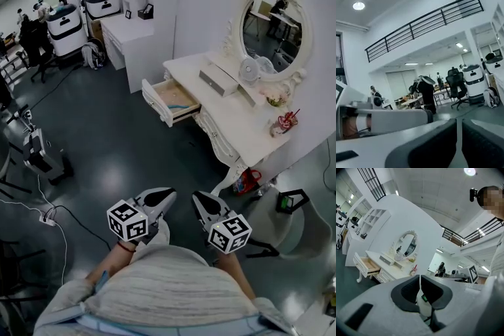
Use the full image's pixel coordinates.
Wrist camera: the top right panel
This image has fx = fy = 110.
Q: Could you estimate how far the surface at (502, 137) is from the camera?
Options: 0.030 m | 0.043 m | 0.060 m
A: 0.060 m
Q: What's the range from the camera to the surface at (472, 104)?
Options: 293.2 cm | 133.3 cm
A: 293.2 cm
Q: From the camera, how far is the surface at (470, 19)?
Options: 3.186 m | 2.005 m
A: 3.186 m
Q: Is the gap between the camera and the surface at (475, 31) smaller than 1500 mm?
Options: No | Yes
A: No
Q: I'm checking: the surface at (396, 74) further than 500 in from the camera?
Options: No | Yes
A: No
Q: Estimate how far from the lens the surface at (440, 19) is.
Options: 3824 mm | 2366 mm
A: 3824 mm
